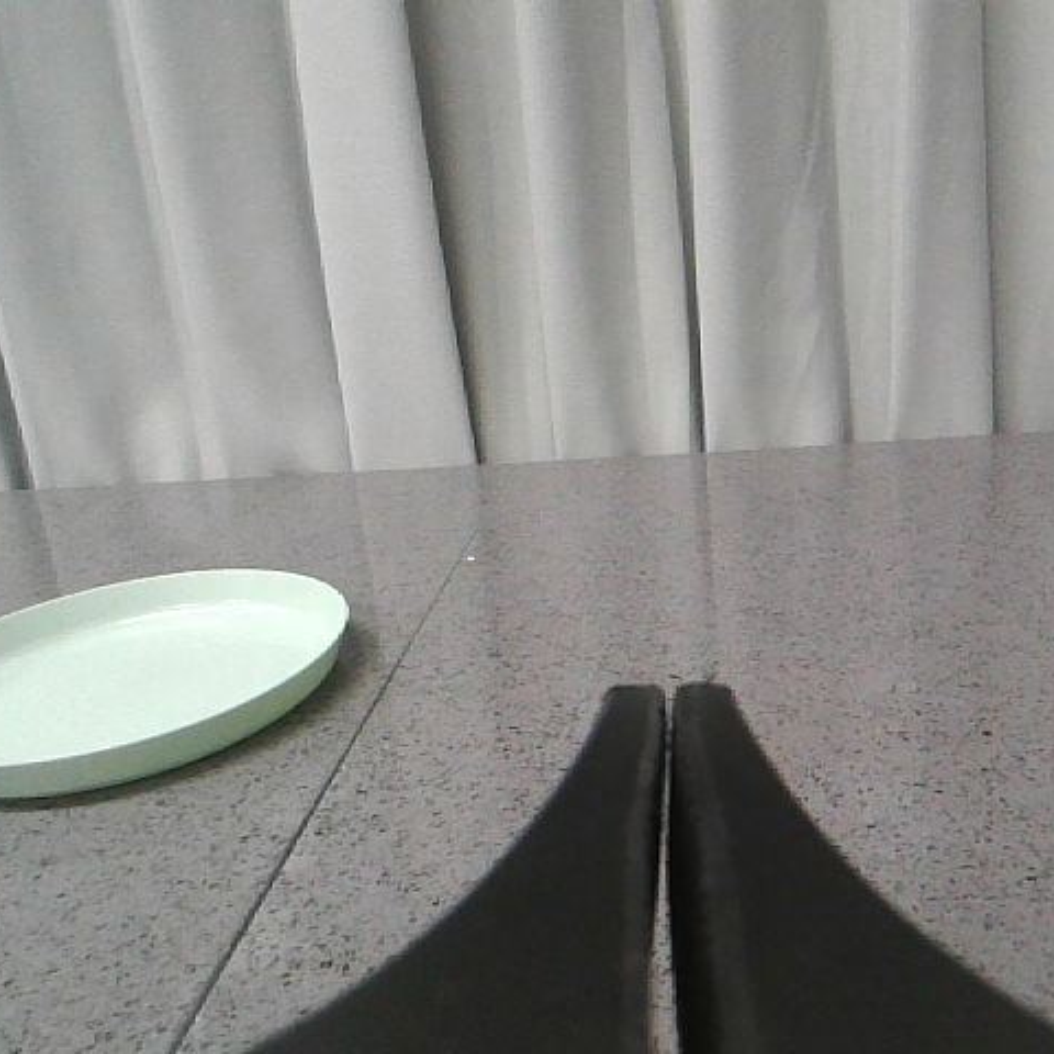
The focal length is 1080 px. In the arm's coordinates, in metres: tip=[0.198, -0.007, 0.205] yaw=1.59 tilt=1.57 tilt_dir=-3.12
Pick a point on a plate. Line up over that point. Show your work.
Plate: at (117, 681)
Spot straight below the gripper: below the picture
Gap right in the picture ≈ -0.242 m
Gap up in the picture ≈ 0.305 m
Picture right, in the arm's axes = (cos(yaw), sin(yaw)) = (cos(1.59), sin(1.59)) = (-0.019, 1.000)
Picture up, in the arm's axes = (-sin(yaw), cos(yaw)) = (-1.000, -0.019)
Move = gap right × picture right + gap up × picture up = -0.242 × (-0.019, 1.000) + 0.305 × (-1.000, -0.019) = (-0.300, -0.248) m
Target = tip + move = (0.198, -0.007) + (-0.300, -0.248) = (-0.102, -0.255) m
Distance to move = √((-0.300)² + (-0.248)²) = 0.389 m
Lined up before moving (within 0.02 m)? 0.389 ≥ 0.02, so no
